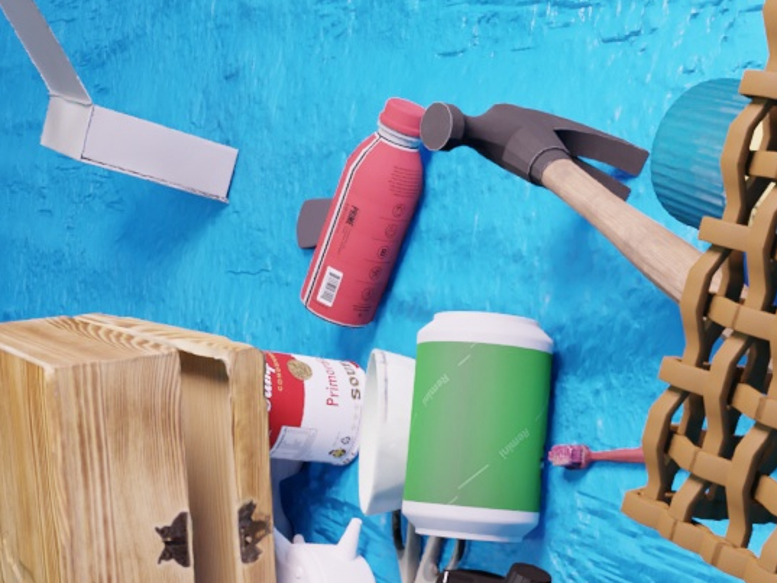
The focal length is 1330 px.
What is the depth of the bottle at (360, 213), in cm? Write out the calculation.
Edge pixels: (400, 98), (318, 317)
Physical size: about 18.2 cm
Size in the image = sqrt((400 - 318)^2 + (317 - 98)^2) = 234 px
Distance = focal length * physical size / size in the image = 1330 * 18.2 / 234 = 103.4 cm
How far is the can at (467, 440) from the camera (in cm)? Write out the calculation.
Edge pixels: (490, 312), (467, 540)
Physical size: about 14.7 cm
Size in the image = sqrt((490 - 467)^2 + (540 - 312)^2) = 229 px
Distance = focal length * physical size / size in the image = 1330 * 14.7 / 229 = 85.4 cm
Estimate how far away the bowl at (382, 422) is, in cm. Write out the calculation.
Edge pixels: (392, 352), (377, 514)
Physical size: about 11.4 cm
Size in the image = sqrt((392 - 377)^2 + (514 - 352)^2) = 163 px
Distance = focal length * physical size / size in the image = 1330 * 11.4 / 163 = 93.0 cm
